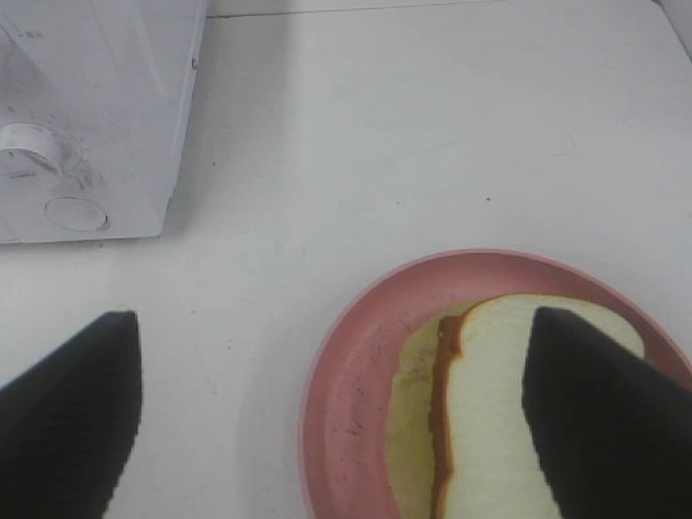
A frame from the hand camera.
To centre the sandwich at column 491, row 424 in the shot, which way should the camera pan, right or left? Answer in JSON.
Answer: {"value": "right"}
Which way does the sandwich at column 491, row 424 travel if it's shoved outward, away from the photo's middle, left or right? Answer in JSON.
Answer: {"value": "right"}
